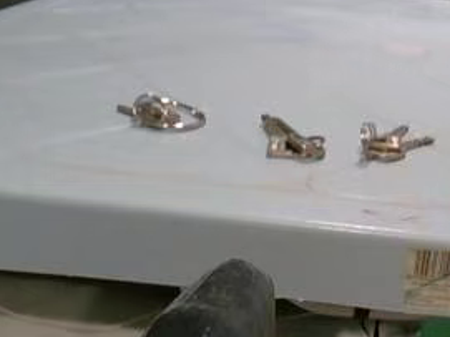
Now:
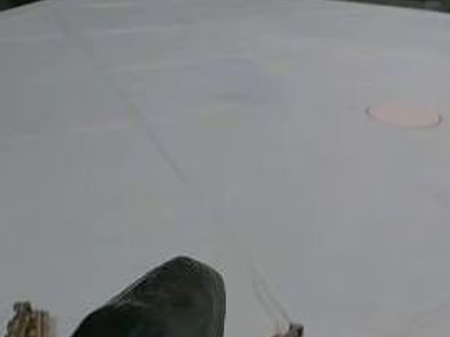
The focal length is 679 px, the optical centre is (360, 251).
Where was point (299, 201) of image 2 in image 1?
[366, 87]
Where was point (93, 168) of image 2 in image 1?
[230, 72]
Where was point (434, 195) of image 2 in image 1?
[442, 84]
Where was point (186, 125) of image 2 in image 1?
[265, 53]
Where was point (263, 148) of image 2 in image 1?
[324, 64]
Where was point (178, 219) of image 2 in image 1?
[304, 93]
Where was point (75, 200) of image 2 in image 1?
[236, 85]
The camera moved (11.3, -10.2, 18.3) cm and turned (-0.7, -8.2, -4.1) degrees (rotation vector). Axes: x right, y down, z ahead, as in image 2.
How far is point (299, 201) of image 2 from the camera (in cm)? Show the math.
Same point in image 1: (366, 87)
Lens distortion: small
With the camera's turn undone = (366, 87) rotated by (0.7, 8.2, 4.1) degrees = (476, 80)
Parallax in x = 476 - 299 = 177 px
Pixels from centre = 476 - 360 = 116 px
Depth = (focal length × move right - pixels from centre × move ahead) / parallax = (679 × 11.3 - 116 × 18.3) / 177 = (7672.7 - 2122.8) / 177 = 5549.9 / 177 = 31.4 cm
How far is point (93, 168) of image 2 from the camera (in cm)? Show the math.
Same point in image 1: (230, 72)
Lens distortion: small
With the camera's turn undone = (230, 72) rotated by (0.7, 8.2, 4.1) degrees = (342, 61)
Parallax in x = 342 - 93 = 249 px
Pixels from centre = 342 - 360 = -18 px
Depth = (focal length × move right - pixels from centre × move ahead) / parallax = (679 × 11.3 - (-18) × 18.3) / 249 = (7672.7 - (-329.4)) / 249 = 8002.1 / 249 = 32.1 cm
